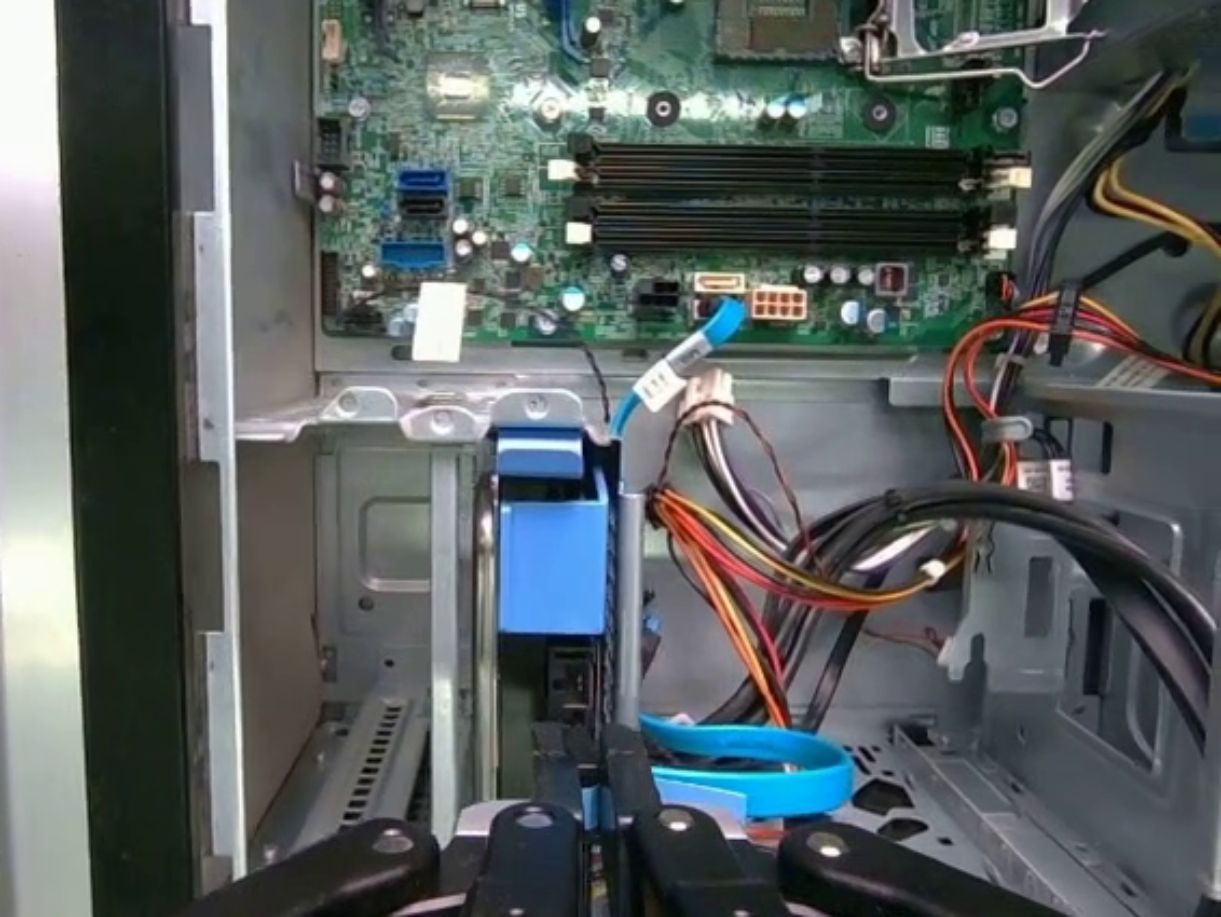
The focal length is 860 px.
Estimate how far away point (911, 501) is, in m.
0.26
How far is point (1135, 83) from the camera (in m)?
0.29
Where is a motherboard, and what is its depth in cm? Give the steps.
Location: (600, 113)
Edges: (318, 126), (1019, 126)
Size in the image = 1019 - 318 = 701 px
Real size ≈ 24.1 cm
Depth = focal length * real size / size in the image = 860 * 24.1 / 701 = 29.6 cm
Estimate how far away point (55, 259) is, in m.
0.32
